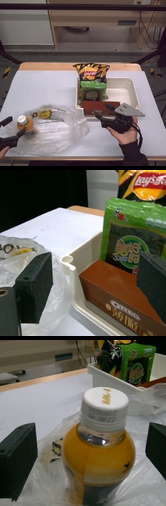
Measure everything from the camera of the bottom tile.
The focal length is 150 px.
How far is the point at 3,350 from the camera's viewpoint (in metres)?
1.25

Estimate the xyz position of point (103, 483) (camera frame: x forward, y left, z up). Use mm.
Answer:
(110, -15, -44)

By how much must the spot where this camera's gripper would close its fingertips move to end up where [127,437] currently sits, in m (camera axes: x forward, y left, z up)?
(0.005, -0.030, -0.004)

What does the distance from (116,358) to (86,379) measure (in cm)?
18.3

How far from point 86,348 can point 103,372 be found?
4.750ft

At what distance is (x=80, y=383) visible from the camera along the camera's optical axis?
0.51m

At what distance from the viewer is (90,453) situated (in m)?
0.10

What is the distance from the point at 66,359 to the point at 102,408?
1681 millimetres

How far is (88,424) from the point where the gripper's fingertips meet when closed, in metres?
0.02

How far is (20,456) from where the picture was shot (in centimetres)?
7.2

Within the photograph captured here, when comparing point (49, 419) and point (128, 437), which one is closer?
point (128, 437)

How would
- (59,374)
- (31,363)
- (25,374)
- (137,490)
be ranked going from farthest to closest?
(25,374) → (31,363) → (59,374) → (137,490)

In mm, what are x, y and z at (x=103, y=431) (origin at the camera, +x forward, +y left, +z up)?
(100, -13, -6)

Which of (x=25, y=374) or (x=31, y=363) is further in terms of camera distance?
(x=25, y=374)

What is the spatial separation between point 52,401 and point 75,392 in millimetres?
83

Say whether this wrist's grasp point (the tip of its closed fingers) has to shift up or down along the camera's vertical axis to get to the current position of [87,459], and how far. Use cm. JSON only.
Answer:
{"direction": "down", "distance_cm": 1.8}

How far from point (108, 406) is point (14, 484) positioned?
0.07 metres

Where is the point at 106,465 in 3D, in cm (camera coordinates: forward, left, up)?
(10.4, -1.6, -2.9)

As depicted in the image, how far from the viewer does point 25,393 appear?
1.455 feet

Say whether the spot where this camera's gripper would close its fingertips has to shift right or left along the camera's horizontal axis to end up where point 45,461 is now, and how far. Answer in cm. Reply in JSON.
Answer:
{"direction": "left", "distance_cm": 5.7}

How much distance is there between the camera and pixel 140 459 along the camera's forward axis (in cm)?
26.2

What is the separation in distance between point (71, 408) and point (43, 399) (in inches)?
3.61

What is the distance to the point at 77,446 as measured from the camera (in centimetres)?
10.9

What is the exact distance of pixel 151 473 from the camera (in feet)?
0.79

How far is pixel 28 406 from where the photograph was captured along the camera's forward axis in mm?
388

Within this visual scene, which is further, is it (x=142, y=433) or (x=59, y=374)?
(x=59, y=374)

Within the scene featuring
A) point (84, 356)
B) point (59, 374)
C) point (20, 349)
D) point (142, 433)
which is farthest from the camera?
point (84, 356)
